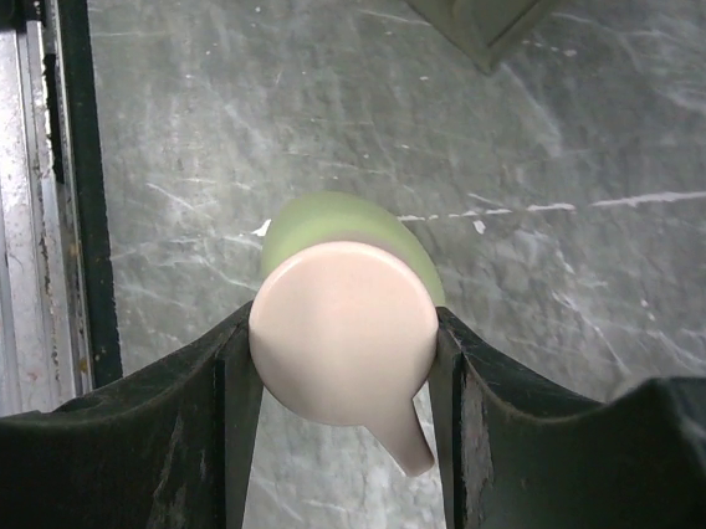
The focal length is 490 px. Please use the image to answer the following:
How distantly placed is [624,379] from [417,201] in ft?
0.607

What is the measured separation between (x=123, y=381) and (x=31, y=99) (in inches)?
13.41

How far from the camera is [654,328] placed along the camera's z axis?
32.1 cm

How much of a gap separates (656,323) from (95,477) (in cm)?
35.3

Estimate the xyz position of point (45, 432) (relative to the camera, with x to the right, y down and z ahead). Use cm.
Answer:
(-2.9, 1.6, 4.6)

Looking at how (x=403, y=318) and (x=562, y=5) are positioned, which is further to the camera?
(x=562, y=5)

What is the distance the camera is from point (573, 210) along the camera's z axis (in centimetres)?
32.0

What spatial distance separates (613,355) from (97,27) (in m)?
0.417

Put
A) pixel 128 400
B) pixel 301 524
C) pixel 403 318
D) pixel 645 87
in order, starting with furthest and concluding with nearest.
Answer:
1. pixel 301 524
2. pixel 645 87
3. pixel 403 318
4. pixel 128 400

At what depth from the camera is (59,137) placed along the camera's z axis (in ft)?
1.126

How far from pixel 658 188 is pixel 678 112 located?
51 millimetres

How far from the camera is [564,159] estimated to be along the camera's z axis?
0.318 m

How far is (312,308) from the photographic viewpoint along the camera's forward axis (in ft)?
0.400

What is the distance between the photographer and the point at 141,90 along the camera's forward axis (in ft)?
1.101

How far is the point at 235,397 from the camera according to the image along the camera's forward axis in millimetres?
107

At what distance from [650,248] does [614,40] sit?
14.0cm

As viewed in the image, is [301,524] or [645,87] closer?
[645,87]

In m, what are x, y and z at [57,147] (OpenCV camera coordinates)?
(-0.206, -0.082, 0.344)

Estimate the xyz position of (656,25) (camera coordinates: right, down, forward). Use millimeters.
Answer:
(200, -158, 309)

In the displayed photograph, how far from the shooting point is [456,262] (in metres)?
0.327

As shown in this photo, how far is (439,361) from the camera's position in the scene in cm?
13.0

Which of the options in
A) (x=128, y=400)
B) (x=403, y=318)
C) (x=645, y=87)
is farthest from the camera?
(x=645, y=87)

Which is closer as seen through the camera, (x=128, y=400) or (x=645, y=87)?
(x=128, y=400)
